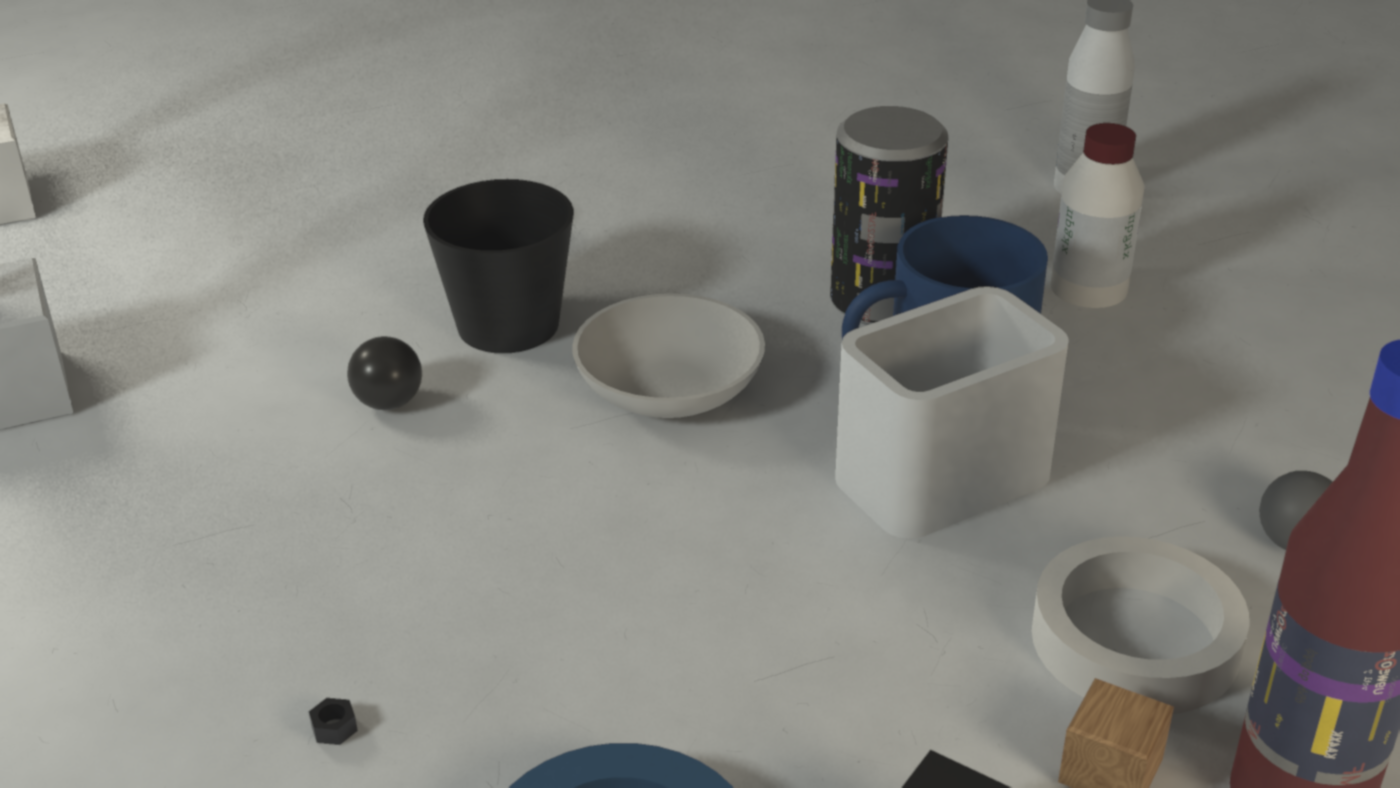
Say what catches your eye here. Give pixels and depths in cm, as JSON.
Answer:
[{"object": "bowl", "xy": [668, 354], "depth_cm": 103.6}, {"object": "bottle", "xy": [1098, 220], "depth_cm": 104.5}]

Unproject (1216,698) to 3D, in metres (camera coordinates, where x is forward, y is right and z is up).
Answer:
(0.805, 0.241, -0.142)

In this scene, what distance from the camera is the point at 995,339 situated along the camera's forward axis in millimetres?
942

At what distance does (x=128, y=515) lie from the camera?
0.923m

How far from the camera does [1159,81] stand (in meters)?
1.347

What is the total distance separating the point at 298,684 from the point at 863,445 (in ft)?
1.011

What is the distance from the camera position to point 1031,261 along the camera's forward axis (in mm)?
1000

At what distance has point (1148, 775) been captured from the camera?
0.745 meters

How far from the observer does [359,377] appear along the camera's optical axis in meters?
0.974

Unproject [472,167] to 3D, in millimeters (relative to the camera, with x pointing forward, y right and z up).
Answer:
(1241, -164, 163)

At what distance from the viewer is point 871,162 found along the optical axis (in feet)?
3.276

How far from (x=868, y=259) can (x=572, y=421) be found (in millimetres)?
205

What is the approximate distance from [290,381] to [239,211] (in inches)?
8.63

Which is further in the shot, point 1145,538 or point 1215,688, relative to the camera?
point 1145,538

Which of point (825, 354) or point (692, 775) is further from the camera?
point (825, 354)

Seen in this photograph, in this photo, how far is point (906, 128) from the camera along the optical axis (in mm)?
1017

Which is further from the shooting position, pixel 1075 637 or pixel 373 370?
pixel 373 370

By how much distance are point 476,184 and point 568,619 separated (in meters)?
0.323
